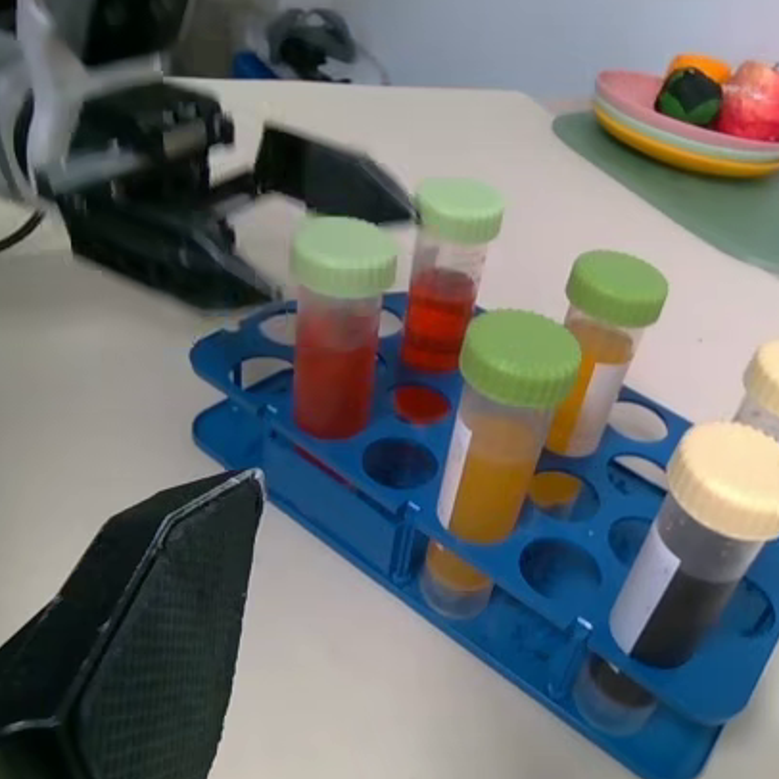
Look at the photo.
From the camera's spot, on which side of the test tube should I tell someone to look for the green cap @ 519,357, right or left?
Right
Once the picture is given a quarter turn to the left, is the green cap @ 519,357 positioned higher or lower than the test tube?
Higher
